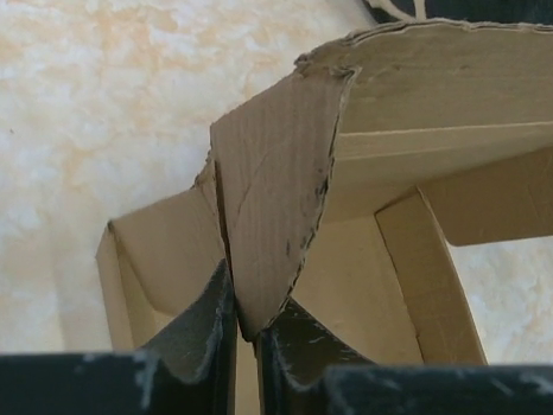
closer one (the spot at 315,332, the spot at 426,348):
the spot at 315,332
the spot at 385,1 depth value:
19.9 in
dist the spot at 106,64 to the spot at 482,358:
15.6 in
